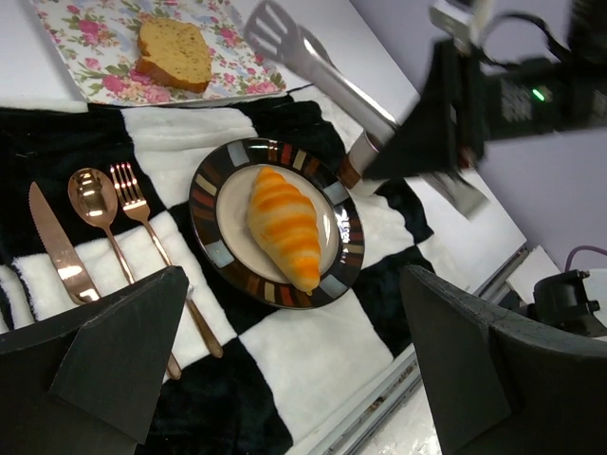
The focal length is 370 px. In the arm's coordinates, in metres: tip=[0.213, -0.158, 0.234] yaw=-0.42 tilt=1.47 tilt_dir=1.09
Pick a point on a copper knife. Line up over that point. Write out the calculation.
Copper knife: at (58, 250)
Spot straight below the gripper: (176, 375)
Error right in the picture ≈ -0.115 m
Error up in the picture ≈ 0.088 m
Picture right, in the arm's axes = (cos(yaw), sin(yaw)) = (cos(-0.42), sin(-0.42)) = (0.913, -0.408)
Picture up, in the arm's axes = (-sin(yaw), cos(yaw)) = (0.408, 0.913)
Move = error right × picture right + error up × picture up = -0.115 × (0.913, -0.408) + 0.088 × (0.408, 0.913) = (-0.069, 0.127) m
Goal = tip + move = (0.213, -0.158) + (-0.069, 0.127) = (0.144, -0.031) m
Length of the move = √((-0.069)² + 0.127²) = 0.145 m
Lined up before moving (within 0.02 m)? 0.145 ≥ 0.02, so no
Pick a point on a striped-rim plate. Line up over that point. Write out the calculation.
Striped-rim plate: at (204, 204)
Spot straight below the gripper: (176, 375)
Error right in the picture ≈ -0.004 m
Error up in the picture ≈ 0.167 m
Picture right, in the arm's axes = (cos(yaw), sin(yaw)) = (cos(-0.42), sin(-0.42)) = (0.913, -0.408)
Picture up, in the arm's axes = (-sin(yaw), cos(yaw)) = (0.408, 0.913)
Move = error right × picture right + error up × picture up = -0.004 × (0.913, -0.408) + 0.167 × (0.408, 0.913) = (0.064, 0.154) m
Goal = tip + move = (0.213, -0.158) + (0.064, 0.154) = (0.277, -0.004) m
Length of the move = √(0.064² + 0.154²) = 0.167 m
Lined up before moving (within 0.02 m)? 0.167 ≥ 0.02, so no
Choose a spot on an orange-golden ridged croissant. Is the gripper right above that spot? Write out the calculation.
Orange-golden ridged croissant: at (285, 225)
Spot straight below the gripper: (176, 375)
Error right in the picture ≈ 0.075 m
Error up in the picture ≈ 0.148 m
Picture right, in the arm's axes = (cos(yaw), sin(yaw)) = (cos(-0.42), sin(-0.42)) = (0.913, -0.408)
Picture up, in the arm's axes = (-sin(yaw), cos(yaw)) = (0.408, 0.913)
Move = error right × picture right + error up × picture up = 0.075 × (0.913, -0.408) + 0.148 × (0.408, 0.913) = (0.129, 0.105) m
Goal = tip + move = (0.213, -0.158) + (0.129, 0.105) = (0.342, -0.053) m
Length of the move = √(0.129² + 0.105²) = 0.166 m
Lined up (within 0.02 m)? 0.166 ≥ 0.02, so no
